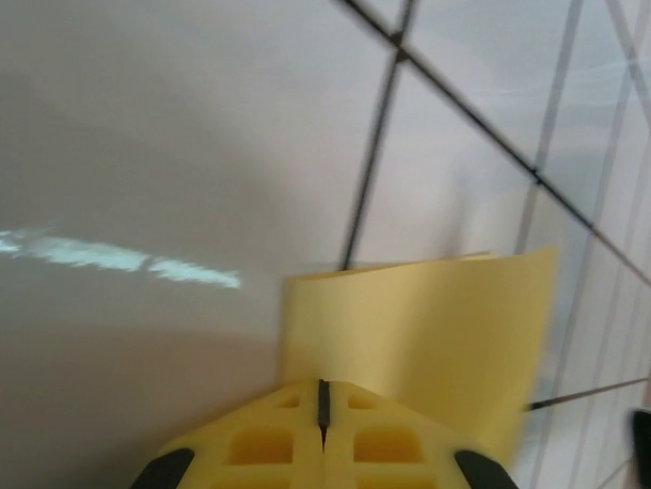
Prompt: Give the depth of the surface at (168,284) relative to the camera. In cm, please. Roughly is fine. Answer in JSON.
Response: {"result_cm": 7}

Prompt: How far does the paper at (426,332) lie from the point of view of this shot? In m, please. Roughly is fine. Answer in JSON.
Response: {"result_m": 0.12}

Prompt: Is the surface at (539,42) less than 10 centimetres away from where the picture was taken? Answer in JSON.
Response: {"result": false}

